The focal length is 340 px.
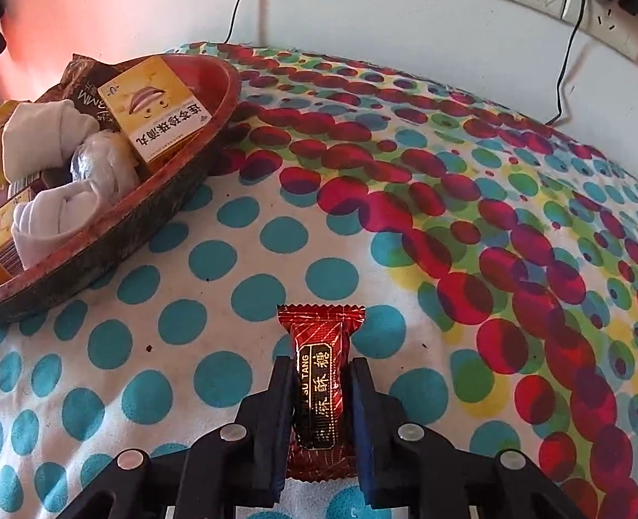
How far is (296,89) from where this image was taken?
0.953 feet

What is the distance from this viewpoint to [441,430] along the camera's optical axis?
0.374ft

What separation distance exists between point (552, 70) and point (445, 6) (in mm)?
124

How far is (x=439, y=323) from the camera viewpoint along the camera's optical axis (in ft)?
0.470

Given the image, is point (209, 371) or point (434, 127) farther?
point (434, 127)

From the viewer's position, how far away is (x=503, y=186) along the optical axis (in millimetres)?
207

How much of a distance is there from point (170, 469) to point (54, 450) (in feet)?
0.312

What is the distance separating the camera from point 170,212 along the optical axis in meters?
0.181

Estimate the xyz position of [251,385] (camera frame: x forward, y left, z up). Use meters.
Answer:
(0.127, 0.027, -0.050)

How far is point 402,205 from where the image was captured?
0.187 metres

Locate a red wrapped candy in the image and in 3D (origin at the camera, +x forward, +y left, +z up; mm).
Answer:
(321,381), at (109, -1, -41)

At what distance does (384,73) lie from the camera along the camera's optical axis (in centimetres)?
31.9

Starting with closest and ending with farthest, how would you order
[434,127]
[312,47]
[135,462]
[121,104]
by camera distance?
[135,462] → [121,104] → [434,127] → [312,47]

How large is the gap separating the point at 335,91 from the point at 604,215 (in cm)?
25.4

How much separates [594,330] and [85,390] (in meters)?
0.259

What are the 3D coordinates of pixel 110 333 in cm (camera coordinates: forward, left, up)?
(13.7, 10.0, -3.4)

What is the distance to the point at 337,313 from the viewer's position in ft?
0.410

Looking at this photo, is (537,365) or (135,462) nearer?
(135,462)

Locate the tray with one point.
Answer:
[144, 216]
